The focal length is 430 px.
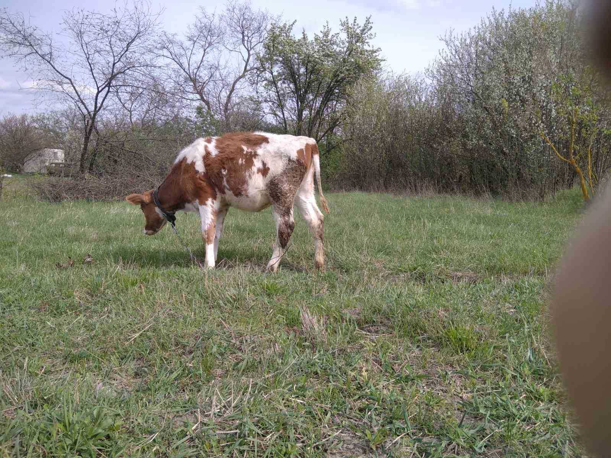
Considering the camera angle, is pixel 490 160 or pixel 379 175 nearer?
pixel 490 160

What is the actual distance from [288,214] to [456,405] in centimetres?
359

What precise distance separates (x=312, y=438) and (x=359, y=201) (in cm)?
1156

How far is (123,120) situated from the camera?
601 inches

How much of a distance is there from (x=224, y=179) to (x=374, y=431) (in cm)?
405

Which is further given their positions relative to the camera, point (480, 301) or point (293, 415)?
point (480, 301)

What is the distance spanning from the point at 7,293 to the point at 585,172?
13.7 m

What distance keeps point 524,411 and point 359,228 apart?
17.4 feet

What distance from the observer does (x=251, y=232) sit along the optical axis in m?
7.91

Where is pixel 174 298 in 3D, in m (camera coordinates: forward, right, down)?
(3.79, -1.15, 0.61)

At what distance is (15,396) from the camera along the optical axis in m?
2.20

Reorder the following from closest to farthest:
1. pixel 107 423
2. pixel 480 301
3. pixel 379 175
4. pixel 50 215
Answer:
pixel 107 423 < pixel 480 301 < pixel 50 215 < pixel 379 175

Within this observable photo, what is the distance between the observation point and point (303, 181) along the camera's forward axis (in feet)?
19.2

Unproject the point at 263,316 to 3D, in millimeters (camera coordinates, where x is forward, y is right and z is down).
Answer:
(3424, -336, 702)

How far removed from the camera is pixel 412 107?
18141 millimetres

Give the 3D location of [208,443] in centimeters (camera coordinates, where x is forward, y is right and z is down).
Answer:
(199, -45, 99)

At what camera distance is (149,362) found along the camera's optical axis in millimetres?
2756

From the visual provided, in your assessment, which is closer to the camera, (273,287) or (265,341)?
(265,341)

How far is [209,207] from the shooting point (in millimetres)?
5668

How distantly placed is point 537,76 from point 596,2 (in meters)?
13.9

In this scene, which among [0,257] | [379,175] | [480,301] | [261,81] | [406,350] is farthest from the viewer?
[261,81]

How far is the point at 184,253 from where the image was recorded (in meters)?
6.25

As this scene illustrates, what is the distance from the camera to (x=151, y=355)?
279cm
